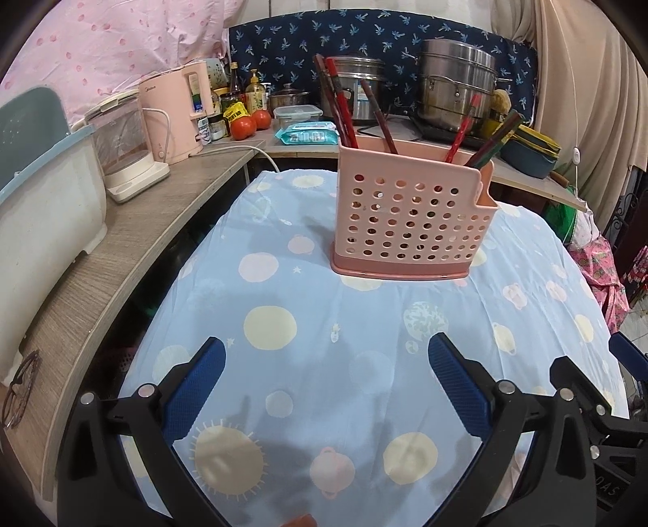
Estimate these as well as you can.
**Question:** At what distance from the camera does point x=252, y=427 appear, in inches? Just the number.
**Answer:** 6.4

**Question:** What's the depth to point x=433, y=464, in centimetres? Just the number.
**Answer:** 13.7

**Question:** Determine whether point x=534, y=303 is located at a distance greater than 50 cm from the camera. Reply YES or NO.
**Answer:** NO

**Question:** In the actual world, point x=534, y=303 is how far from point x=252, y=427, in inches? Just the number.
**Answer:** 14.3

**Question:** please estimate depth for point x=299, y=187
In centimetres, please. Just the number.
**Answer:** 43.7

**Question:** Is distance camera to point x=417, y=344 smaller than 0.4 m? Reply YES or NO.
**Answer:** YES

